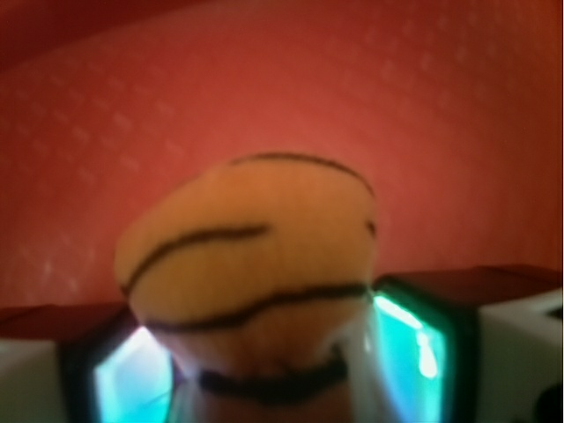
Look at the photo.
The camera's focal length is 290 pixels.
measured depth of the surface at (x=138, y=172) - 8.2cm
